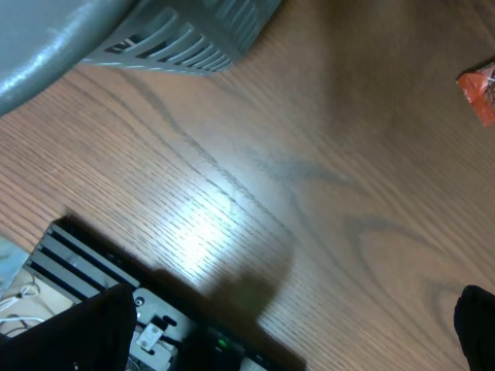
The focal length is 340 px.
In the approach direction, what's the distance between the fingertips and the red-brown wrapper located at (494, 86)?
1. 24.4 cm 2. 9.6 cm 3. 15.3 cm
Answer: 1. 24.4 cm
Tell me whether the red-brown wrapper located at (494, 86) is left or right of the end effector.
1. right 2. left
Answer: 1. right
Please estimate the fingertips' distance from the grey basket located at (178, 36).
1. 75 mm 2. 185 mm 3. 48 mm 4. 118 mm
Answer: 4. 118 mm
